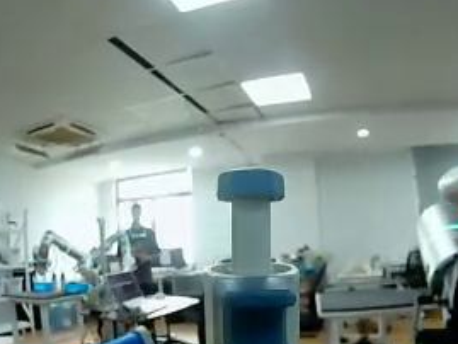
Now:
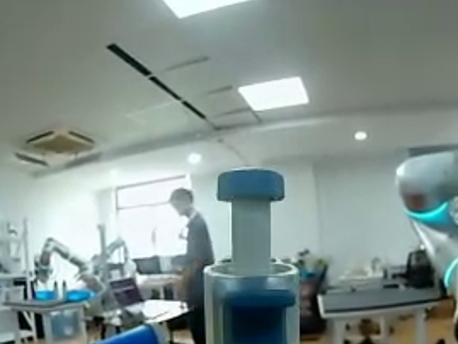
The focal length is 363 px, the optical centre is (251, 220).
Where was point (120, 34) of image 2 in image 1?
[121, 28]
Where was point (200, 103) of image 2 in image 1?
[201, 97]
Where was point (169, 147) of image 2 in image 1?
[170, 140]
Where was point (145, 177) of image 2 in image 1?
[146, 170]
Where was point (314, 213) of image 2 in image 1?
[314, 210]
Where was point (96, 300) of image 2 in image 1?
[94, 293]
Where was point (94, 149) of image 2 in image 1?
[95, 141]
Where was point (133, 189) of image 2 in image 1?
[133, 182]
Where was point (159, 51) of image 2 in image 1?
[160, 46]
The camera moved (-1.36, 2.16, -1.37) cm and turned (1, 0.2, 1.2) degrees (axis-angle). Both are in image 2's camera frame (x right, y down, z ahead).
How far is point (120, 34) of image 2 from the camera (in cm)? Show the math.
In image 1: (121, 28)
Lens distortion: too large to triangulate
Depth by eye ≈ 216.7 cm
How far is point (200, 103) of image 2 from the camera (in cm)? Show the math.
In image 1: (201, 97)
Lens distortion: too large to triangulate
Depth by eye ≈ 352.9 cm
